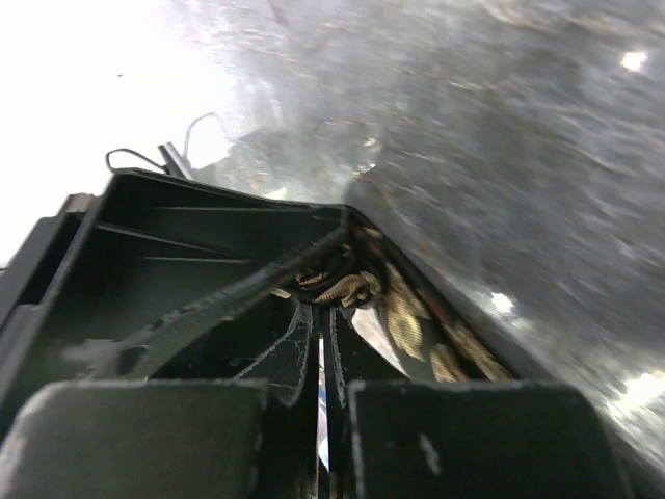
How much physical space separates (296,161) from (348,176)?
0.140ft

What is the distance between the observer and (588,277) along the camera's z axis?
76 millimetres

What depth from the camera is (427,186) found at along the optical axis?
105mm

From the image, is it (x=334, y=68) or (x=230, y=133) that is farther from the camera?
(x=230, y=133)

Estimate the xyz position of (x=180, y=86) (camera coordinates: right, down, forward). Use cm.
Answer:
(-11.3, -12.3, 30.3)

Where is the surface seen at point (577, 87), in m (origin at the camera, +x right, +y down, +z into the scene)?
(0.038, -0.025, 0.061)

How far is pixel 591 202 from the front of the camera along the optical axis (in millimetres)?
68

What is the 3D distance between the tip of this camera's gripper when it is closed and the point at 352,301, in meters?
0.010

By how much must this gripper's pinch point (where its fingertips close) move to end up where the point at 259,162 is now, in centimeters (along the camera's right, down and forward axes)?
(-3.7, -6.9, 7.5)

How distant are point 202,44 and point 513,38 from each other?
0.187 meters

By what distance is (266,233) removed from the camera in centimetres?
14.0

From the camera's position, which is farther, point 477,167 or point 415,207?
point 415,207

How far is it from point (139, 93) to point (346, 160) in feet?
1.646

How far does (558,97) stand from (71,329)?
129 millimetres

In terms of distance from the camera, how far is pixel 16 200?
27.22 inches

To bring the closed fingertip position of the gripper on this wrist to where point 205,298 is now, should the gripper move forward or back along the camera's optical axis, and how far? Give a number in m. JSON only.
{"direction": "back", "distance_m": 0.027}

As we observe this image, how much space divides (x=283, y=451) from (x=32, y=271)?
113 millimetres

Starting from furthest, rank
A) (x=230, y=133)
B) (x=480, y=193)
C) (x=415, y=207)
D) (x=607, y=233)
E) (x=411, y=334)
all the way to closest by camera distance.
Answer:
1. (x=230, y=133)
2. (x=411, y=334)
3. (x=415, y=207)
4. (x=480, y=193)
5. (x=607, y=233)

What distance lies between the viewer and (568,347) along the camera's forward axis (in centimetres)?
8.9

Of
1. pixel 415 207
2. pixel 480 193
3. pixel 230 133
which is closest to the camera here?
pixel 480 193

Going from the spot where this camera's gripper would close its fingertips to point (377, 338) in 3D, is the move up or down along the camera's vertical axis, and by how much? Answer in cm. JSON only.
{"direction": "down", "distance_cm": 1.9}

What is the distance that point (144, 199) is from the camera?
0.143 metres

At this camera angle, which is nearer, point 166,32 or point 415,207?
point 415,207

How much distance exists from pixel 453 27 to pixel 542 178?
3.2 cm

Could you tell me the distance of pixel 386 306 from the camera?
0.486ft

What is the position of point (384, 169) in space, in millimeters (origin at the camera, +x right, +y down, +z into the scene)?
(16, -23, 118)

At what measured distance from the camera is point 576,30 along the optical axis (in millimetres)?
58
